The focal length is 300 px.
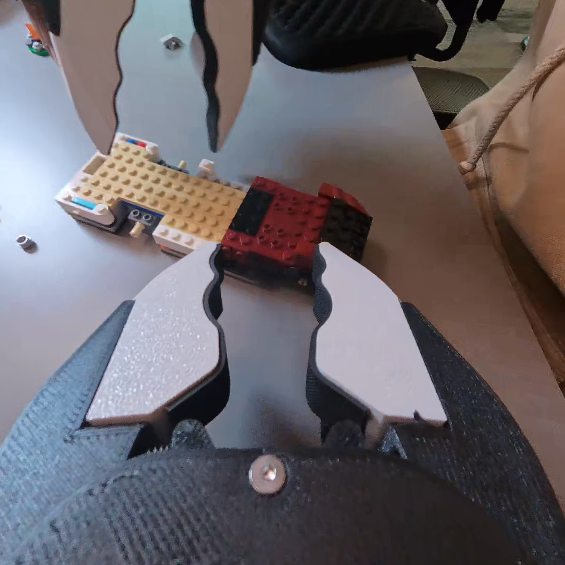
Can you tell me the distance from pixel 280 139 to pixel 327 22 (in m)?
0.14

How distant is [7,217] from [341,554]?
0.25m

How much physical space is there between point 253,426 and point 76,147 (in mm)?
230

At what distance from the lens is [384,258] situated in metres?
0.19

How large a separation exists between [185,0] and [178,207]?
304mm

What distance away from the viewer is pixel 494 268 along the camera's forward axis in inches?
7.65

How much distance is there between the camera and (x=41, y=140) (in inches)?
8.44

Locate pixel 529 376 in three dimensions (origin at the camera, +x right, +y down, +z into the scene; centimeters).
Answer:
(12.9, 4.8, 16.8)

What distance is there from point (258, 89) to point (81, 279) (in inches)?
8.28

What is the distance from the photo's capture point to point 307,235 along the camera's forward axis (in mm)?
160

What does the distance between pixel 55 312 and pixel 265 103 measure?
0.720 ft

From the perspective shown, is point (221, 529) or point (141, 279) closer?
point (221, 529)

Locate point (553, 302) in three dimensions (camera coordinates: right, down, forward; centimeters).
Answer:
(16.3, 1.1, 19.2)

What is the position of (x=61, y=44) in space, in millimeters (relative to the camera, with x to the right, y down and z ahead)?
(-93, -100, 118)

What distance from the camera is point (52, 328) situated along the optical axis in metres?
0.16

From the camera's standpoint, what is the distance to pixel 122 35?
0.28 m

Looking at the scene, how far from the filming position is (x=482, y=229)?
0.677 feet

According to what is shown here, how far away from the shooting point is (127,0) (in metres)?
0.12

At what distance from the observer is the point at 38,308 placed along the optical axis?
16.4 centimetres

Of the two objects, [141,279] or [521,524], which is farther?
[141,279]
